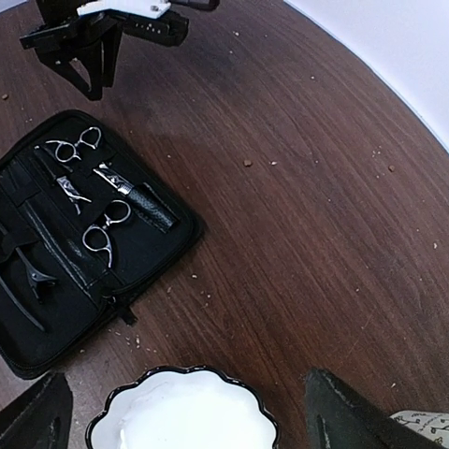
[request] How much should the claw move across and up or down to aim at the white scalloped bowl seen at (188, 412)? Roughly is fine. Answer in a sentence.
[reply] Move 0in to the right and 5in down to align with the white scalloped bowl seen at (188, 412).
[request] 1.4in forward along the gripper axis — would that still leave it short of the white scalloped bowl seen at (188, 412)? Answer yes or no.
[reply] Yes.
